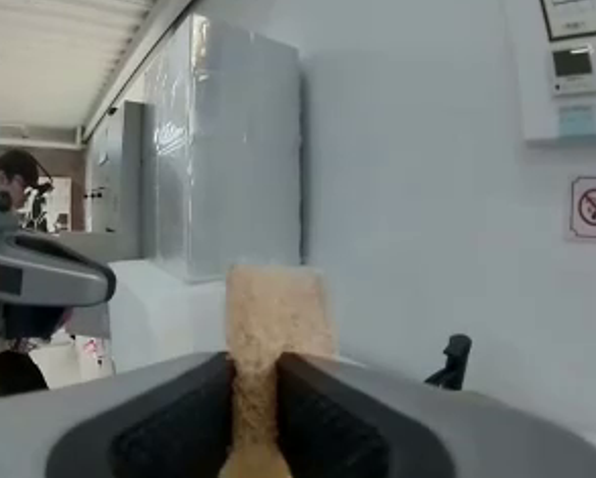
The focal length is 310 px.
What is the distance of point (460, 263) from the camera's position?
0.640 meters

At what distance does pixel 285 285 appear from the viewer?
4.52 inches

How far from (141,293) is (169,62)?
641 millimetres

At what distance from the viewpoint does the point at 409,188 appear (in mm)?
708

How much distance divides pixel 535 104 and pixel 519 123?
0.187ft

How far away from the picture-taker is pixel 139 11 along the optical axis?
1.728 m

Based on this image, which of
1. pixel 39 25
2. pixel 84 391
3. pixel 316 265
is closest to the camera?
pixel 84 391

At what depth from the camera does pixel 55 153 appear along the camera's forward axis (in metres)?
4.313

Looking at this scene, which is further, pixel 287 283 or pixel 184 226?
pixel 184 226

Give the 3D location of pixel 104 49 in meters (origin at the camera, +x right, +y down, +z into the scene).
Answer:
(-1.766, -1.727, 2.170)

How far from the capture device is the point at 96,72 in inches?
100.59

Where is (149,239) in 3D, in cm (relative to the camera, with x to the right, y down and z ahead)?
(-48.0, 0.8, 93.0)

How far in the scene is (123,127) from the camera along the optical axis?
0.933 m

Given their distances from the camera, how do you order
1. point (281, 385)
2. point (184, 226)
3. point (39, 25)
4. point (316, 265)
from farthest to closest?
1. point (39, 25)
2. point (316, 265)
3. point (184, 226)
4. point (281, 385)

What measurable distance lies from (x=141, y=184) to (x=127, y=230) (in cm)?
17.6

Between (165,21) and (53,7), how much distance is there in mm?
921

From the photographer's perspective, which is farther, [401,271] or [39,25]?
[39,25]

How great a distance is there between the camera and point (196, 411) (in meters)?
0.085

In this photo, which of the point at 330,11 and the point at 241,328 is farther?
the point at 330,11

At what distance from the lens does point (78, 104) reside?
3.412 m

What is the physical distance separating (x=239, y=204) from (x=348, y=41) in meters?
0.567

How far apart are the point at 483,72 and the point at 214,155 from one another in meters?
0.641

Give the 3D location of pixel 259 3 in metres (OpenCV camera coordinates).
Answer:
(-0.139, -0.970, 1.042)
